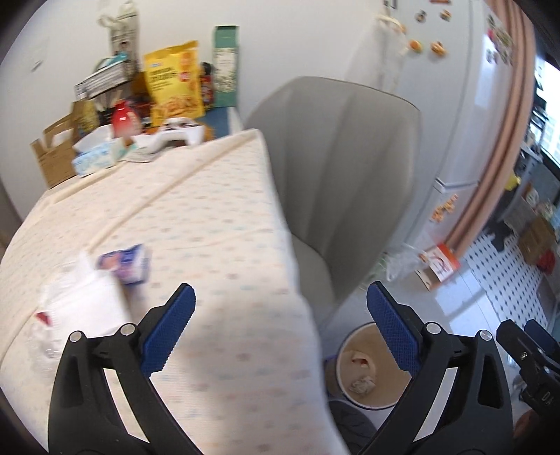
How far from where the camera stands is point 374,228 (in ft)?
1.288

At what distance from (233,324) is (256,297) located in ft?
0.118

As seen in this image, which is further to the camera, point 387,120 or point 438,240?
point 438,240

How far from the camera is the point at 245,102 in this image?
0.815m

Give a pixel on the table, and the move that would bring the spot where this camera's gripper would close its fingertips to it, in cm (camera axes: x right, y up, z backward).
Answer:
(209, 209), offset (-9.8, 5.5, -16.1)

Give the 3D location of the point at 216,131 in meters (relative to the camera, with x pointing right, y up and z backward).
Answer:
(-0.172, 0.252, -0.532)

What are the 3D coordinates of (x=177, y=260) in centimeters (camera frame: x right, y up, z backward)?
(-11.7, -4.2, -22.7)

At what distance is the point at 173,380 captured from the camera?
0.432 ft

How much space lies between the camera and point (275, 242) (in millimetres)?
256

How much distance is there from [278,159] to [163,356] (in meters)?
0.555

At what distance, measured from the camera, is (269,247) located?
24.7 centimetres

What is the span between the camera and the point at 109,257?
196mm

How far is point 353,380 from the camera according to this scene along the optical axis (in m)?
0.531

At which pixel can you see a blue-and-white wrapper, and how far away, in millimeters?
[128,264], 192 millimeters

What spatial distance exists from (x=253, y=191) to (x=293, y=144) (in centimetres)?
27.7

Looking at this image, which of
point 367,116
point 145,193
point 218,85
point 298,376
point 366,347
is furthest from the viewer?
point 218,85

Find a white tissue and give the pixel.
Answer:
[83, 300]

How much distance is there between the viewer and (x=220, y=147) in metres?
0.398

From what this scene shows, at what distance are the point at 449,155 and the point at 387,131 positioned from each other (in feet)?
1.658

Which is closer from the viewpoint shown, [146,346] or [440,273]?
[146,346]
